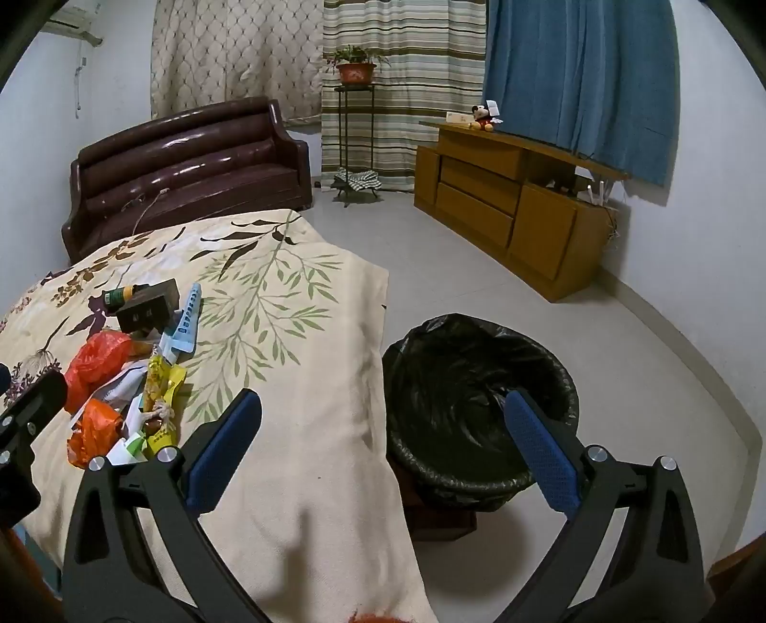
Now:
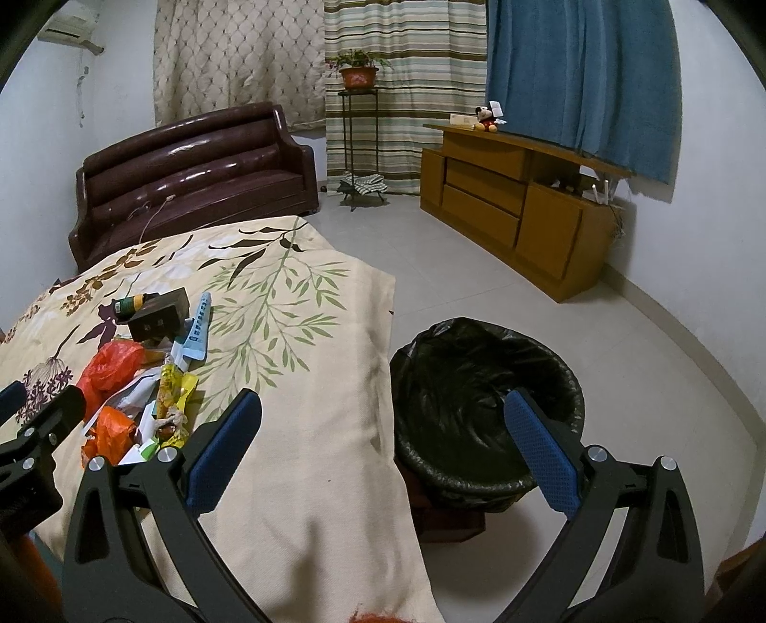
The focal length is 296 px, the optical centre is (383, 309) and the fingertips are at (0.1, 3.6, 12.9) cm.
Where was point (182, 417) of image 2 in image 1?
[169, 410]
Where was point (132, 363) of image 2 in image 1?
[120, 355]
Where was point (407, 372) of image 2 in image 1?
[399, 367]
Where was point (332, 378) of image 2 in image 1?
[324, 372]
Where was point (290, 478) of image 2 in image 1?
[281, 474]
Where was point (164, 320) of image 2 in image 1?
[153, 311]
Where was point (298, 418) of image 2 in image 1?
[289, 412]
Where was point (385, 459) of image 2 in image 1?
[377, 456]
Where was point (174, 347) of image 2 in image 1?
[163, 338]
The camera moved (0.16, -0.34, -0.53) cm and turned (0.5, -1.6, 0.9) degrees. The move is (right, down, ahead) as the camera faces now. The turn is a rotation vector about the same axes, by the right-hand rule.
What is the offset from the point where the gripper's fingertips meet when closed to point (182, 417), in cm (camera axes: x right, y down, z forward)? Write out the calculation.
Same point in image 1: (169, 410)
Lens distortion: too large to triangulate
Depth ~ 16.0 cm
Right of the camera ~ -13.9 cm
Down from the camera ~ 7.5 cm
Offset = (right, down, depth) - fingertips = (-13.9, 7.5, 16.0) - (0.1, 3.6, 12.9) = (-14.0, 3.9, 3.1) cm
Between the fingers? no
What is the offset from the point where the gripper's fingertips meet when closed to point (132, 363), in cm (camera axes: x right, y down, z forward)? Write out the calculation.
Same point in image 1: (120, 355)
Lens distortion: too large to triangulate
Depth ~ 18.1 cm
Right of the camera ~ -21.4 cm
Down from the camera ~ 4.6 cm
Offset = (right, down, depth) - fingertips = (-21.4, 4.6, 18.1) - (0.1, 3.6, 12.9) = (-21.5, 1.0, 5.2) cm
Between the fingers? no
